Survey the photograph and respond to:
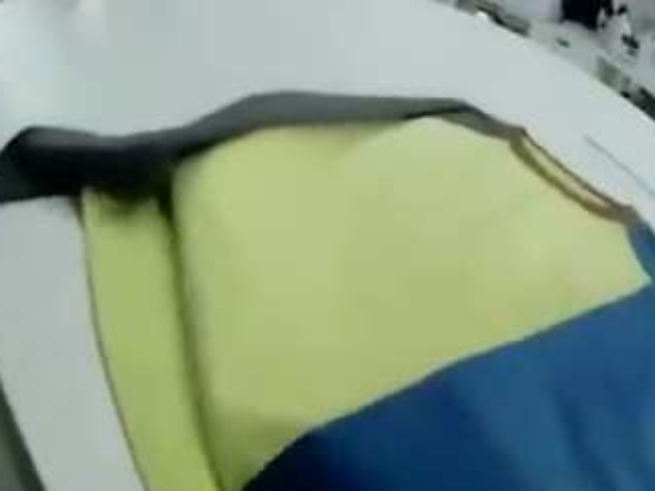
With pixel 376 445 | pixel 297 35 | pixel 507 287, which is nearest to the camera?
pixel 376 445

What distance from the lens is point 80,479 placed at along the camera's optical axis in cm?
10.4

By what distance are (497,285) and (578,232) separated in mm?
114

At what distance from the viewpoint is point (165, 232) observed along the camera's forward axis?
7.42 inches

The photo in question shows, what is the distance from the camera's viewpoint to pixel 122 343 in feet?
0.466

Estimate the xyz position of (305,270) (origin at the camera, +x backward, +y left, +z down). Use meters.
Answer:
(-0.175, 0.009, 0.010)

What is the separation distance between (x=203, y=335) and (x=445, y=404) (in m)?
0.081

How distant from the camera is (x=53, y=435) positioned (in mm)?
113

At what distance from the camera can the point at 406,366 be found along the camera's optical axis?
0.153 m

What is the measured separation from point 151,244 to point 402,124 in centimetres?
20.7

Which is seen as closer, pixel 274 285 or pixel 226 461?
pixel 226 461

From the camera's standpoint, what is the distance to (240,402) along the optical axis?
12.2 cm

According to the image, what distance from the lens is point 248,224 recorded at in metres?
0.182

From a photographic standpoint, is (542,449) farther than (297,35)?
No

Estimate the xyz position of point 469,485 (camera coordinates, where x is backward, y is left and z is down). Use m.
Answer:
(-0.092, -0.039, 0.056)

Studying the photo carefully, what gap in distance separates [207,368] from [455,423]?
0.078m

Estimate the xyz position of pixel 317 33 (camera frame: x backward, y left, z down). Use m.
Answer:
(-0.518, -0.002, -0.278)

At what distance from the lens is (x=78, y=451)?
111 millimetres

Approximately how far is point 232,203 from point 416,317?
0.092m

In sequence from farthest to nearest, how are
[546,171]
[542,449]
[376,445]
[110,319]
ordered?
[546,171] → [110,319] → [542,449] → [376,445]

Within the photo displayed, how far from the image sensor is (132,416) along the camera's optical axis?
122 millimetres

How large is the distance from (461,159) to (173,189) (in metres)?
0.196

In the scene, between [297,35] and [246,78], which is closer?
[246,78]
